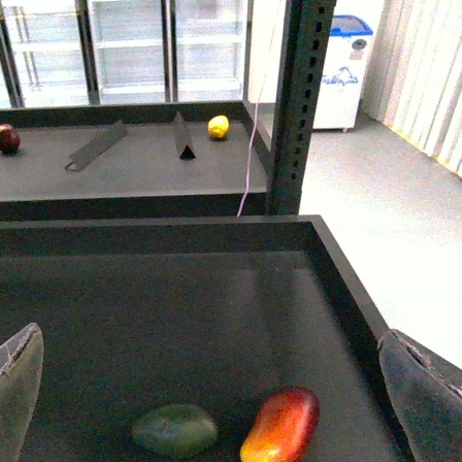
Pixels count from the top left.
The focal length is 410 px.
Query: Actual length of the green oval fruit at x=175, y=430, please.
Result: approx. 4.0 in
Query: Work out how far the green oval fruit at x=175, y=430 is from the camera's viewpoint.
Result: approx. 18.3 in
